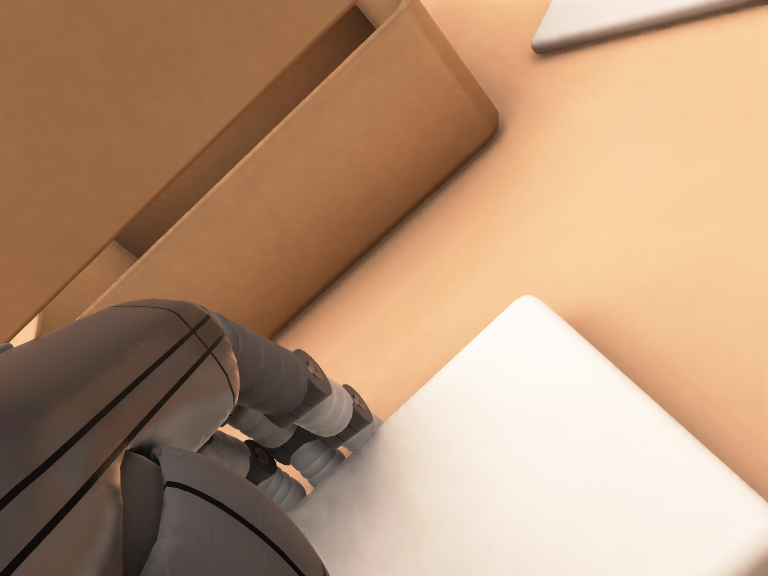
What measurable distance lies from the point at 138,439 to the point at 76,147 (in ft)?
0.470

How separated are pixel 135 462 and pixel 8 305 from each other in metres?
0.162

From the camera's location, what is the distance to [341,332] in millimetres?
232

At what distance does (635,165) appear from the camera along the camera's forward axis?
191mm

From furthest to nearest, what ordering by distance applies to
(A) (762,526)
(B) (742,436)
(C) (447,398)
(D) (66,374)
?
(C) (447,398)
(B) (742,436)
(A) (762,526)
(D) (66,374)

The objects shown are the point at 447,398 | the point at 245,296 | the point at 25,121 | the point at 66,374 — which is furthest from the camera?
the point at 245,296

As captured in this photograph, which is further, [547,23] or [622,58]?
[547,23]

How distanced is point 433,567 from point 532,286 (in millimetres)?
84

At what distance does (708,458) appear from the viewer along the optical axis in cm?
11.8

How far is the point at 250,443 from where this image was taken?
175mm

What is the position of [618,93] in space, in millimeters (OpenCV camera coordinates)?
(75, -62, 213)

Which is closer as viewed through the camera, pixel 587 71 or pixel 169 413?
pixel 169 413

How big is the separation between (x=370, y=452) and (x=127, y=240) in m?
0.238

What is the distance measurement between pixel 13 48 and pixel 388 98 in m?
0.108

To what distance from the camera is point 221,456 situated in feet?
0.533

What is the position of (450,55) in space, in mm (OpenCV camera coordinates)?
(22, -76, 219)

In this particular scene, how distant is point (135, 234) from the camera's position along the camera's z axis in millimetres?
352

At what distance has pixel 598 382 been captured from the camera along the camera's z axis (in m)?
0.138

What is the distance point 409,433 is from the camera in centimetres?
16.2

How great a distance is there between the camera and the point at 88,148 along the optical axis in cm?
19.4

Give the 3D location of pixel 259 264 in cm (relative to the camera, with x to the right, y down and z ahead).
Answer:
(-4.4, -0.8, 23.4)

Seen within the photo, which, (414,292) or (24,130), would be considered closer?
(24,130)

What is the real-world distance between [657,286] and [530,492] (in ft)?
0.210
